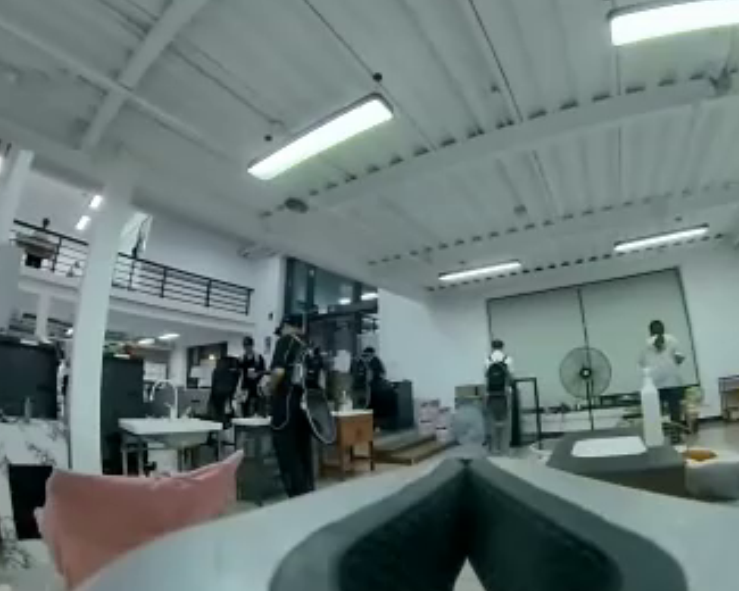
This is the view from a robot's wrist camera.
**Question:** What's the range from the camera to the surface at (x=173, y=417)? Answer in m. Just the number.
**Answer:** 2.85

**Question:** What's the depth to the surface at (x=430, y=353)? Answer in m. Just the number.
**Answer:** 5.79

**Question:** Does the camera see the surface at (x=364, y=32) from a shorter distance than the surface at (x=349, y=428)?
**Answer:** yes

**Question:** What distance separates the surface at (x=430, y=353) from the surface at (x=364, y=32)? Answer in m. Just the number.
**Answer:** 4.92

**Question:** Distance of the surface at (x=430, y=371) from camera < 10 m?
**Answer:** yes

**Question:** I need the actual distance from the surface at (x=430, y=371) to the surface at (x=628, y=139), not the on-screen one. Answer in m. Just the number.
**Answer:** 4.60

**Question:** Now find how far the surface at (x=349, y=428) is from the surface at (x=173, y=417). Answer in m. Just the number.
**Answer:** 2.00

